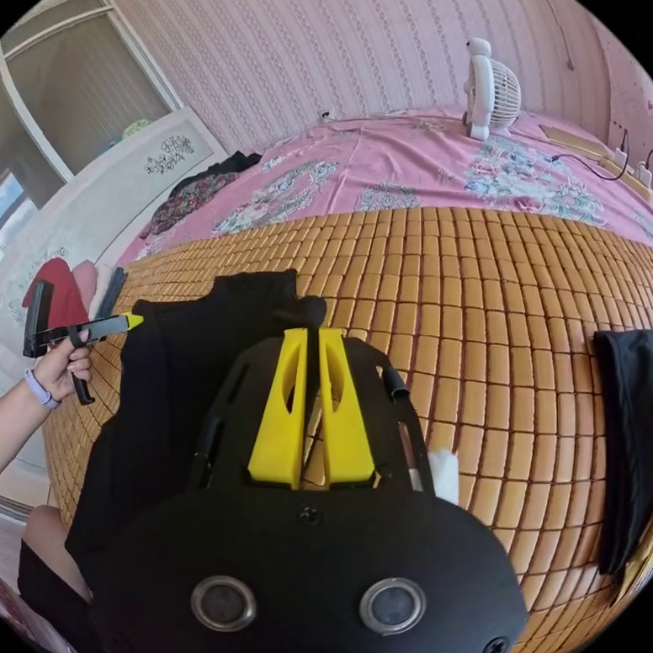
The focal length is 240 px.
1. Could you estimate how far pixel [470, 293] is from the camera (millimetres)?
265 mm
2. Distance of pixel [188, 190] from the lens (millimetres)?
962 mm
3. Can you tell how far pixel [379, 241] is from the camera (millimetres)?
369 mm
4. How do pixel [397, 453] and pixel [279, 154] compare, which is closer to the camera?
pixel [397, 453]
5. How far does pixel [115, 214] lie from the point of view of this shot (millimetres)?
969 mm
6. Estimate the true distance between pixel [188, 190] and pixel [470, 293]. Use millimetres.
1300 mm
